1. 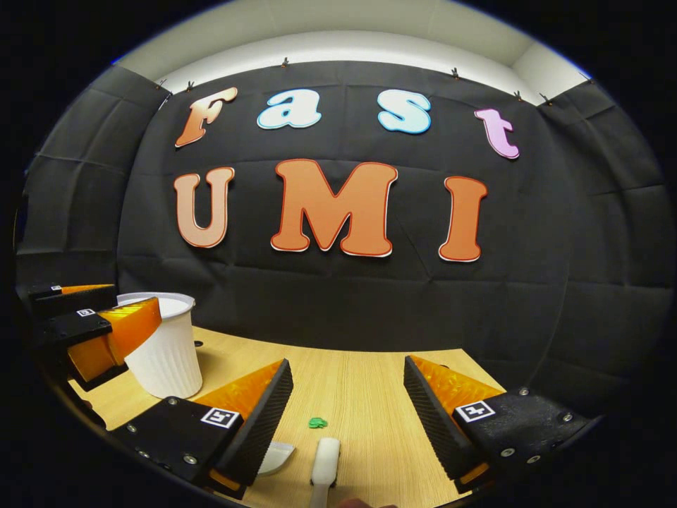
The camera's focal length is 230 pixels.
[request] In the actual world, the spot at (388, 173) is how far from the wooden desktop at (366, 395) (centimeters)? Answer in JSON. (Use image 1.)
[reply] {"result_cm": 66.5}
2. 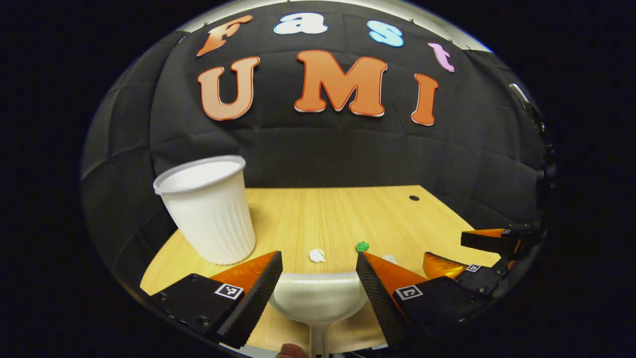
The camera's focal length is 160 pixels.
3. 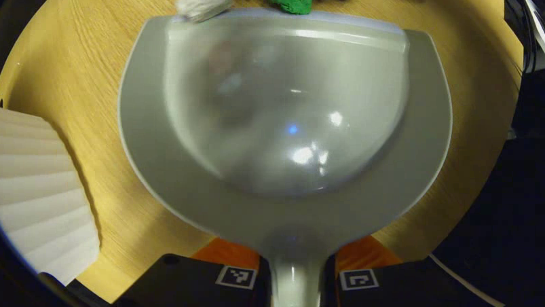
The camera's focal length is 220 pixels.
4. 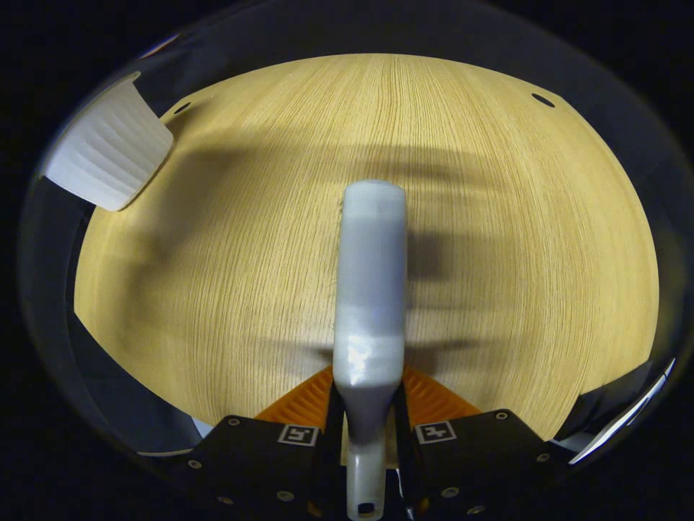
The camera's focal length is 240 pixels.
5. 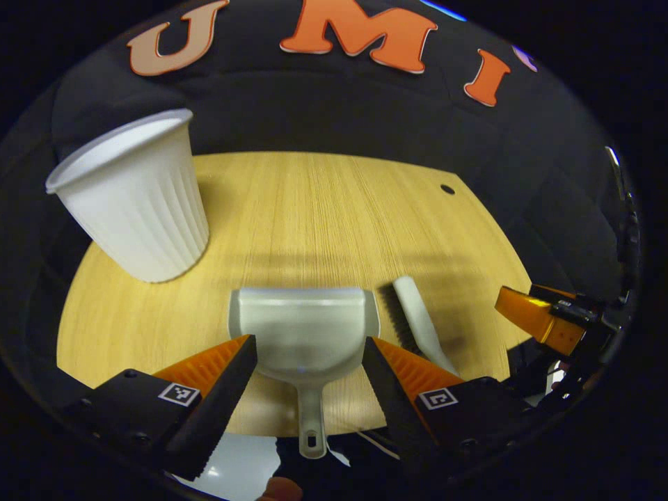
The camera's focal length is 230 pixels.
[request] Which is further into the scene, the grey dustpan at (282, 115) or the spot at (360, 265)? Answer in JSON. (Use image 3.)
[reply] {"result": "grey dustpan at (282, 115)"}
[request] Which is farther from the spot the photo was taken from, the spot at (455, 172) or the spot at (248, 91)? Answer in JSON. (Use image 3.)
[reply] {"result": "spot at (455, 172)"}
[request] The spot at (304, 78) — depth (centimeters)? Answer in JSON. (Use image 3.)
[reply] {"result_cm": 15.1}
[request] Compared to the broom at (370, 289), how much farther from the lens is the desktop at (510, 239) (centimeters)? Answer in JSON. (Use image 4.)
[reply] {"result_cm": 3.9}
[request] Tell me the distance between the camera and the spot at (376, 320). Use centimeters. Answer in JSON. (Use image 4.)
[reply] {"result_cm": 9.7}
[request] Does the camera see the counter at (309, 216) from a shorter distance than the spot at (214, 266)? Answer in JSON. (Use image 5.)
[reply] {"result": false}
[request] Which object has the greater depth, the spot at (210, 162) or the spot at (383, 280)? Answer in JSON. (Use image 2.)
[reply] {"result": "spot at (210, 162)"}
